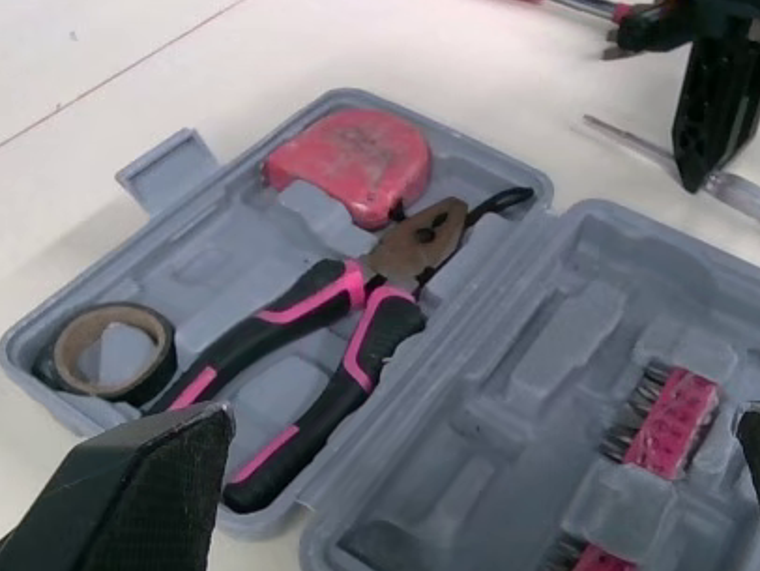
The tape roll: how wide? Measure in inches. Leave out the unit. 1.7
